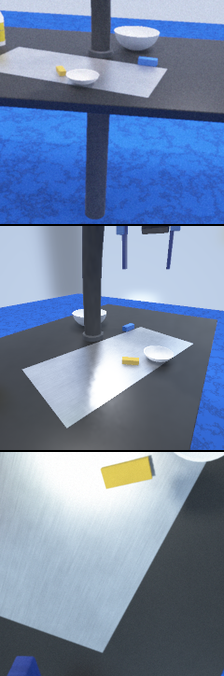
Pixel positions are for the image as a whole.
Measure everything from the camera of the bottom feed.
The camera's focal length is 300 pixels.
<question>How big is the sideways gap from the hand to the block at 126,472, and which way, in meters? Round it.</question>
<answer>0.03m to the left</answer>
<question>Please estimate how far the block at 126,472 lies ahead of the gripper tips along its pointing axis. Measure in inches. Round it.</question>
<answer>10in</answer>
